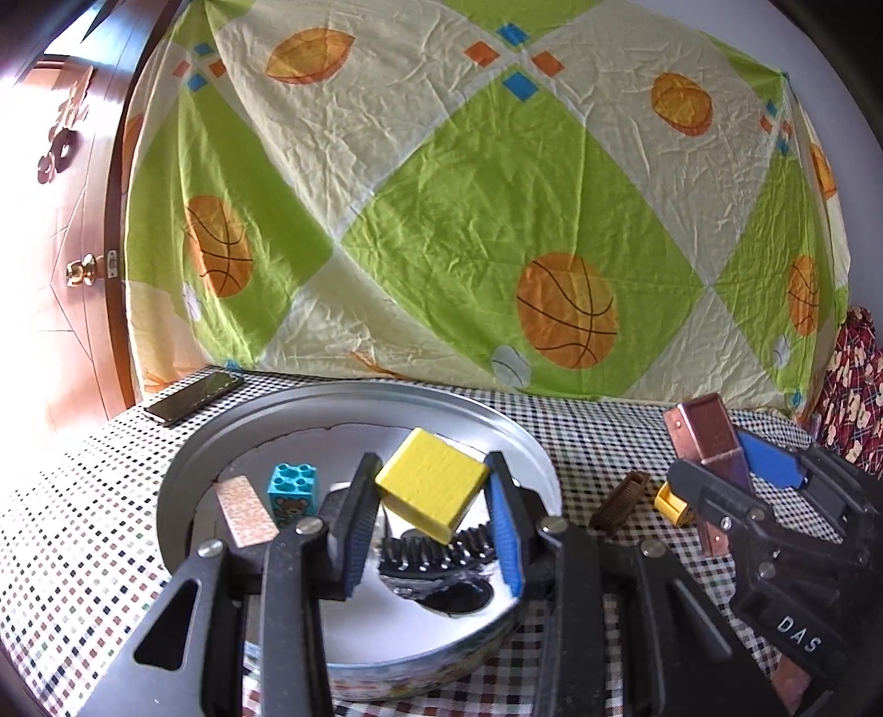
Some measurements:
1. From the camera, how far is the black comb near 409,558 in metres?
0.155 m
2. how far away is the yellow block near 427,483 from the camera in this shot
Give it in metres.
0.101 m
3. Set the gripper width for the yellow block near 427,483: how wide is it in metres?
0.029 m
